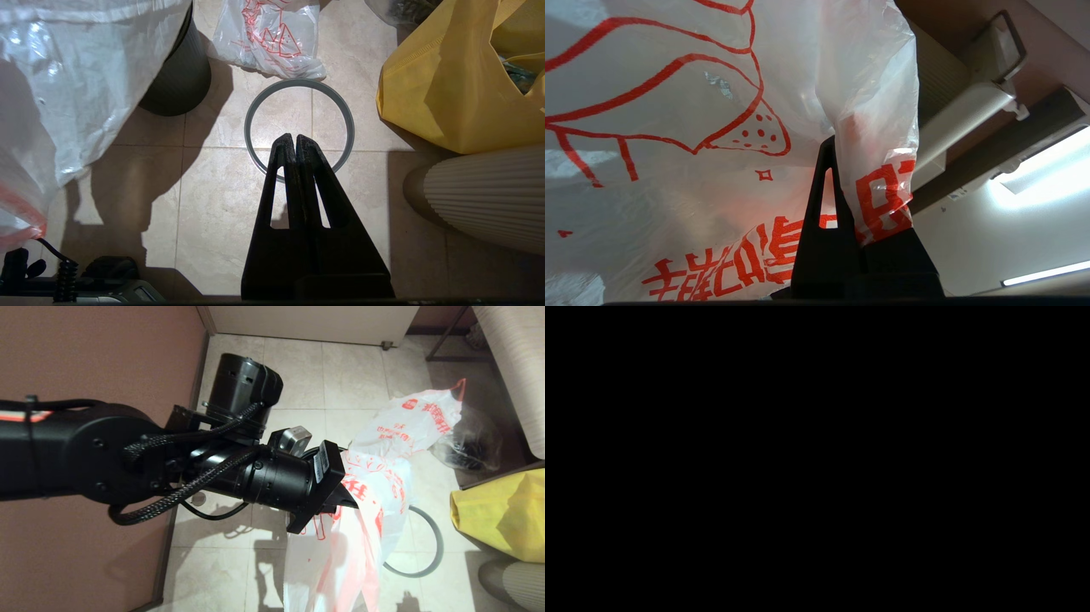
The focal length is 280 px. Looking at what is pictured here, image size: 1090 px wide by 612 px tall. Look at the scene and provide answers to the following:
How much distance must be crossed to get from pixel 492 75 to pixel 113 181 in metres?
0.751

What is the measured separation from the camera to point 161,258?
0.613 m

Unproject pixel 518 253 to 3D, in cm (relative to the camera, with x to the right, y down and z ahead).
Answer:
(55.6, 23.8, 60.9)

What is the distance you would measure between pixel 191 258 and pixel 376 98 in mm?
564

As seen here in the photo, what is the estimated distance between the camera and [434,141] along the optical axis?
545 millimetres

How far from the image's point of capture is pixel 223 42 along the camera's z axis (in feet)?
2.148

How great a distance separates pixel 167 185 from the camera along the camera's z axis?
0.637 metres

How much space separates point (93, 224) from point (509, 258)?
0.953m

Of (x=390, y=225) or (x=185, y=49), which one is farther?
(x=390, y=225)

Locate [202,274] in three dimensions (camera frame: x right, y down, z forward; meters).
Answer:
(-0.157, 0.280, 0.606)

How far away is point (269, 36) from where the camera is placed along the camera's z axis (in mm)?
591

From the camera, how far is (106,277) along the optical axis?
1.585 ft

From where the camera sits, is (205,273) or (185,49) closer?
(185,49)

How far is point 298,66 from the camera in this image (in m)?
0.618

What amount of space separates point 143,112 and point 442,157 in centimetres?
72.0

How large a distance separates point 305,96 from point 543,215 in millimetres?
469

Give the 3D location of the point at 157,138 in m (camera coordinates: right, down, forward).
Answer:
(-0.275, -0.028, 0.653)

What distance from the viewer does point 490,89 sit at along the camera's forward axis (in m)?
0.387

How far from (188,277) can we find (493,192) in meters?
0.589

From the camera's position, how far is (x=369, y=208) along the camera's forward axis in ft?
2.043
